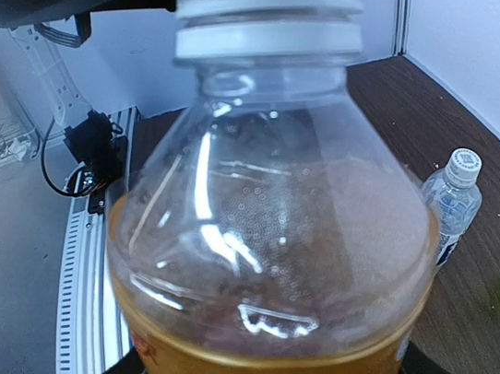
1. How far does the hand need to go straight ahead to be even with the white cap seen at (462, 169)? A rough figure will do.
Around 14 cm forward.
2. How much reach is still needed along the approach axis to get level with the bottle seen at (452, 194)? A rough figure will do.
Something like 15 cm.
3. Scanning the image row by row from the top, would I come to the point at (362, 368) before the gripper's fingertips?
No.
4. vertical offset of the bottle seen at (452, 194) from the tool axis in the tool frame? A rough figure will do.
It's 5 cm down in the gripper's frame.
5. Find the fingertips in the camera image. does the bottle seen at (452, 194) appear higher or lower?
In the camera image, the bottle seen at (452, 194) appears higher than the fingertips.
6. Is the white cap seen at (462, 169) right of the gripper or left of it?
Confirmed: right.
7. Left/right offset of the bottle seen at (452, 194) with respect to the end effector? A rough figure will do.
About 17 cm to the right.
